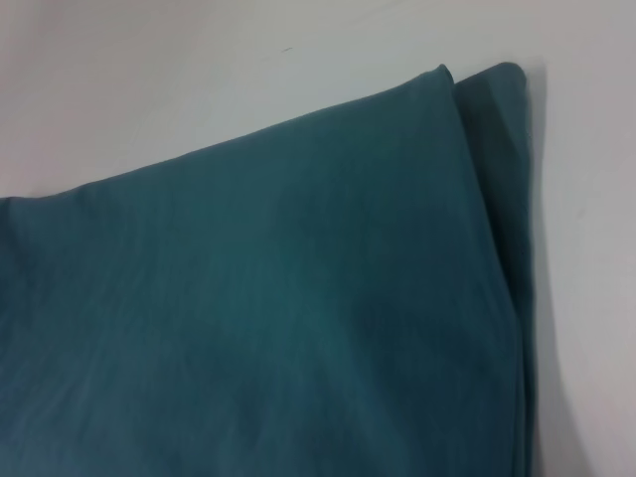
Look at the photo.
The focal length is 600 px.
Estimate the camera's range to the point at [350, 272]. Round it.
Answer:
29 centimeters
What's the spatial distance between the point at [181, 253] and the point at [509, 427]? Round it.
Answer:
23 centimeters
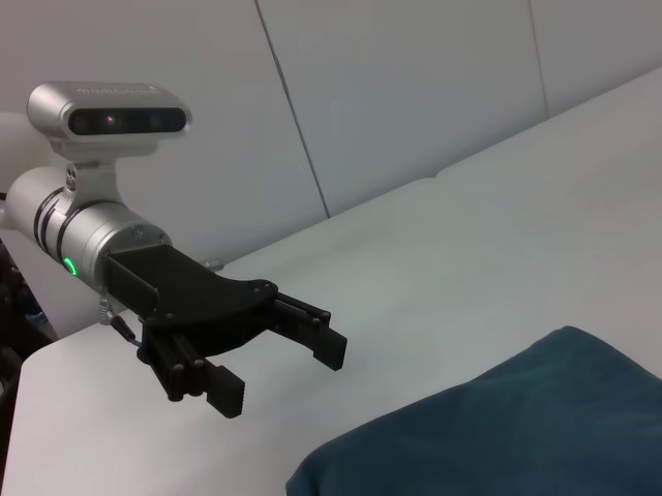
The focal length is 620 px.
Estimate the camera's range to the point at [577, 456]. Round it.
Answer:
38 centimeters
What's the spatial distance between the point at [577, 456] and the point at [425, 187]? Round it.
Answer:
55 centimeters
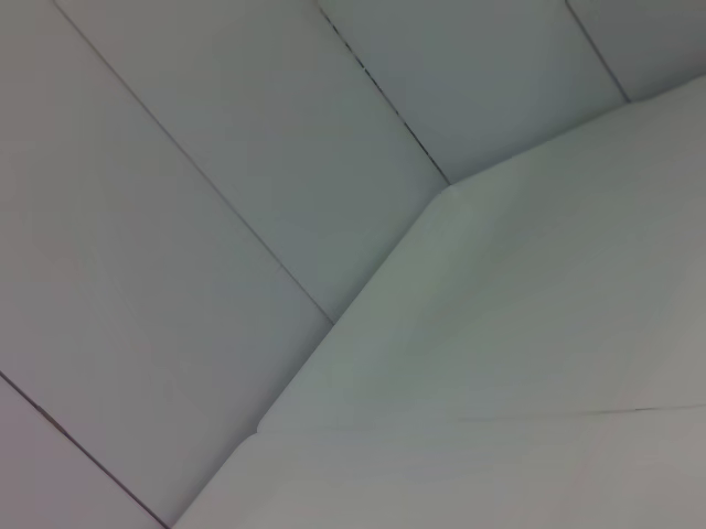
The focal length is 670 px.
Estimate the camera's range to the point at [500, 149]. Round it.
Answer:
113 centimeters
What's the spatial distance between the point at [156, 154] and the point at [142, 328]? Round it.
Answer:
25 centimeters
